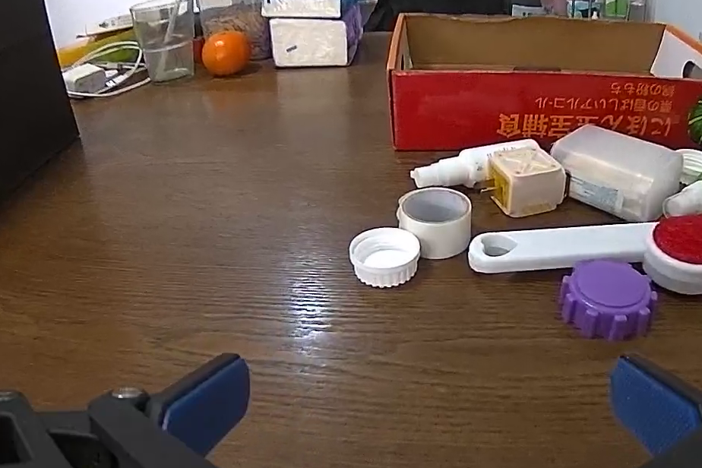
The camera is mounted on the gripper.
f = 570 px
Prompt: If the beige cube located at column 529, row 182 were slid straight up to the top edge of the photo, would it still be in the right half?
Response: yes

Prompt: Explaining to a person looking back at the camera: is the white cap located at column 698, row 200 on their right or left relative to the beige cube located at column 529, row 182?
Response: left

Prompt: Mirror this picture across its horizontal midline: is the purple lid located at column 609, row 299 now right or left of centre?
Response: right

Prompt: Moving the purple lid which way, left or right, would make it more off-centre in the picture?
Response: right

Prompt: Which side border of the image, right or left, has less space between it and the red cardboard box located at column 466, row 80?
Response: right

